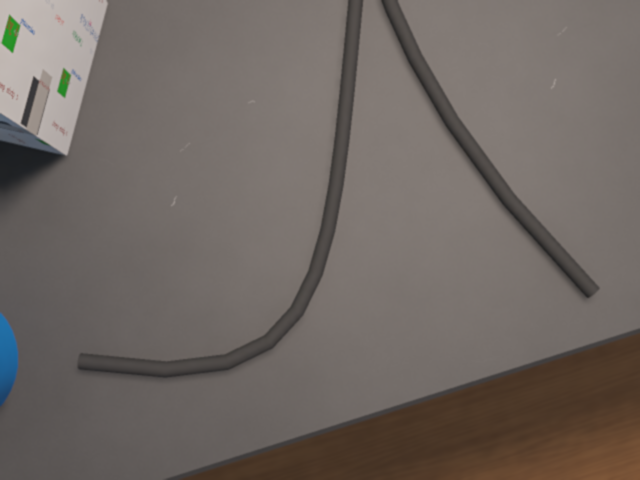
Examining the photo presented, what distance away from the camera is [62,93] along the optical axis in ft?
1.025

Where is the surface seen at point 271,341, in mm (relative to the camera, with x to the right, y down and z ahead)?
(-18, 38, 321)

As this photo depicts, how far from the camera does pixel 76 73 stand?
1.056ft

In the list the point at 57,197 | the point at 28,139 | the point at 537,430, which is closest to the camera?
the point at 28,139

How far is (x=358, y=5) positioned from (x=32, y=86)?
0.127 meters

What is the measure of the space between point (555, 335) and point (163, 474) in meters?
0.158

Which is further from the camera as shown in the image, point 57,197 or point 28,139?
point 57,197

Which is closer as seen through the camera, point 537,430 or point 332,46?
point 332,46

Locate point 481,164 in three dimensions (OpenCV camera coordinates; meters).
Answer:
(0.062, -0.029, 0.327)

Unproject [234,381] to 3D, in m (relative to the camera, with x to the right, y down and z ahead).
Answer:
(-0.032, 0.054, 0.325)

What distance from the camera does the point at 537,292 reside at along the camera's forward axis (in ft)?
1.078

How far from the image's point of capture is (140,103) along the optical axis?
1.101ft

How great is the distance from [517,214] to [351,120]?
7.3 centimetres

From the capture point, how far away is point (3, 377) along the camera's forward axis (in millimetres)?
306

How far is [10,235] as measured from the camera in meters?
0.331

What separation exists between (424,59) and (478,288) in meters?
0.091

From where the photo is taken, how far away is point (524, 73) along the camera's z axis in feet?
1.104

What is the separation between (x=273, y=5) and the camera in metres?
0.339

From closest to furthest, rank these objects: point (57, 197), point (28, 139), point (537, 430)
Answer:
1. point (28, 139)
2. point (57, 197)
3. point (537, 430)

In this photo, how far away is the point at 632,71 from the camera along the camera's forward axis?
0.336m

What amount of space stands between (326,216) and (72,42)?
0.369ft

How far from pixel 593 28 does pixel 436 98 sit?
0.070 metres

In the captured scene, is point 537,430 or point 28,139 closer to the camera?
point 28,139
